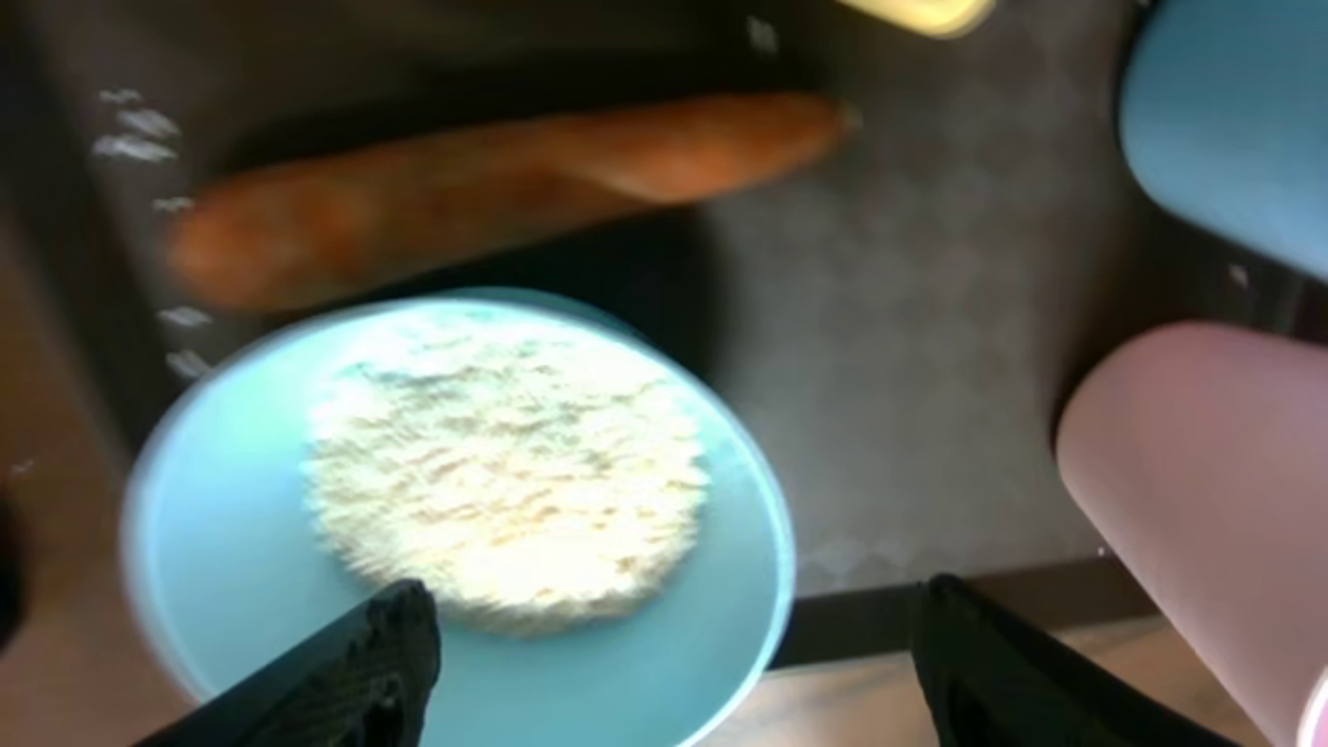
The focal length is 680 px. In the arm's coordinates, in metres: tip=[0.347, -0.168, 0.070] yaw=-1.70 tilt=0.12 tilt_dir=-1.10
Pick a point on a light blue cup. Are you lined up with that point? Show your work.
Light blue cup: pixel (629, 683)
Spot straight below the gripper: (635, 403)
Offset right in the picture ≈ -0.002 m
Offset up in the picture ≈ -0.068 m
Picture right, in the arm's axes = (cos(yaw), sin(yaw)) = (cos(-1.70), sin(-1.70)) = (-0.129, -0.992)
Picture up, in the arm's axes = (-sin(yaw), cos(yaw)) = (0.992, -0.129)
Move = offset right × picture right + offset up × picture up = -0.002 × (-0.129, -0.992) + (-0.068) × (0.992, -0.129) = (-0.067, 0.011) m
Target = tip + move = (0.347, -0.168) + (-0.067, 0.011) = (0.280, -0.157) m
Length of the move = √((-0.067)² + 0.011²) = 0.068 m
Lined up (within 0.02 m)? 0.068 ≥ 0.02, so no
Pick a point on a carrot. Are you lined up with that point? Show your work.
Carrot: pixel (312, 229)
Spot straight below the gripper: (635, 403)
Offset right in the picture ≈ -0.057 m
Offset up in the picture ≈ 0.046 m
Picture right, in the arm's axes = (cos(yaw), sin(yaw)) = (cos(-1.70), sin(-1.70)) = (-0.129, -0.992)
Picture up, in the arm's axes = (-sin(yaw), cos(yaw)) = (0.992, -0.129)
Move = offset right × picture right + offset up × picture up = -0.057 × (-0.129, -0.992) + 0.046 × (0.992, -0.129) = (0.053, 0.051) m
Target = tip + move = (0.347, -0.168) + (0.053, 0.051) = (0.400, -0.117) m
Length of the move = √(0.053² + 0.051²) = 0.074 m
Lined up (within 0.02 m)? 0.074 ≥ 0.02, so no
